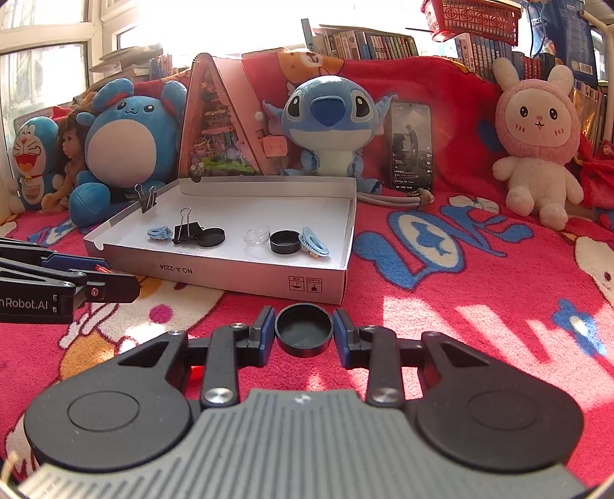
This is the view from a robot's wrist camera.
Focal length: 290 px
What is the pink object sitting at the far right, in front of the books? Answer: It is a pink plush bunny toy.
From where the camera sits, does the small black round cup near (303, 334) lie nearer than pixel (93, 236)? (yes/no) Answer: yes
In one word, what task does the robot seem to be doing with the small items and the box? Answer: Sorting
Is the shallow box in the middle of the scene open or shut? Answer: The box is open, with its inside showing.
